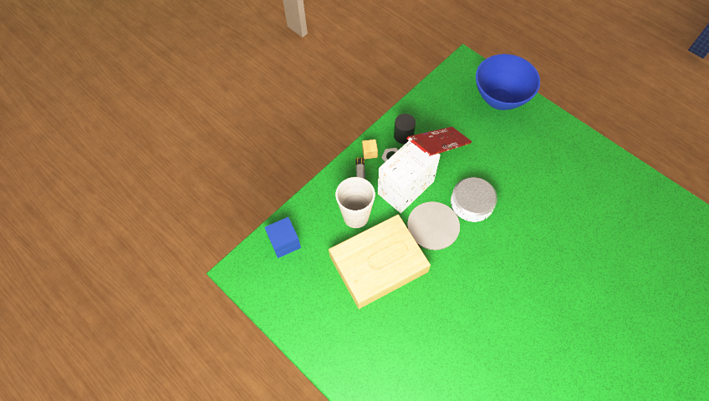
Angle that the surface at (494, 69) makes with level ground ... 62 deg
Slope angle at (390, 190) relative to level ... 90 deg
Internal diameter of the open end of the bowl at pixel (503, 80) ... 0.124 m
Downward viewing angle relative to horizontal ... 63 deg
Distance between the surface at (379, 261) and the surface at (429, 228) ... 0.130 m
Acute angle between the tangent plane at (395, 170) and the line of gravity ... 90 deg
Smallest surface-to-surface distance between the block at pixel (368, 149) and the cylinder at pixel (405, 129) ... 0.045 m
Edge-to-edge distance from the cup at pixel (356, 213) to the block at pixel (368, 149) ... 0.103 m
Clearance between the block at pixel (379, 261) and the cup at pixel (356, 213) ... 0.021 m
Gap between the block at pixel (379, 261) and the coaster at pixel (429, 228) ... 0.008 m
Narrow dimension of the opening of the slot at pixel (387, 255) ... 0.032 m
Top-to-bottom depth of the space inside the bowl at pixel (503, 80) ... 0.067 m
